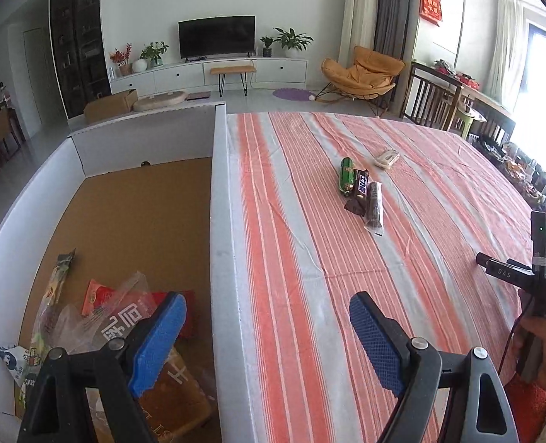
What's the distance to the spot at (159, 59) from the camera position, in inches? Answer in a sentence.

The spot at (159, 59) appears at a camera distance of 82.3 in.

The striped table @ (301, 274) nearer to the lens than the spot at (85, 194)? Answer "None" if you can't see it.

Yes

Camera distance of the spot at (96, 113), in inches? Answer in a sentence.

The spot at (96, 113) has a depth from the camera of 78.0 in.

